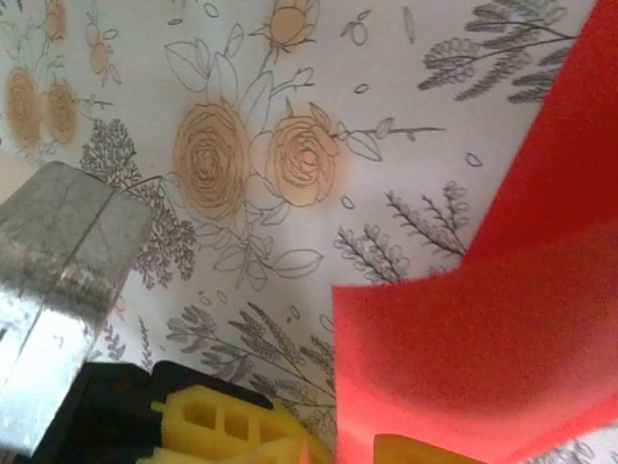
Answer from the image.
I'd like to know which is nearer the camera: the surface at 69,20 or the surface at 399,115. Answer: surface at 399,115
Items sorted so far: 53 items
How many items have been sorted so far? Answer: 53 items
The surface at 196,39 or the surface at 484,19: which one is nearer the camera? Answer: surface at 484,19
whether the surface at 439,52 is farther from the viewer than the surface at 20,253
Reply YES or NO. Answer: YES
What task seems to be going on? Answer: Possibly handling a red item
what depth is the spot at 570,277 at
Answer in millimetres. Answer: 102
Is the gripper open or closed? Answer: Unclear from this view
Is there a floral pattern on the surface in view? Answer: Yes, the surface has a pattern of flowers and leaves.
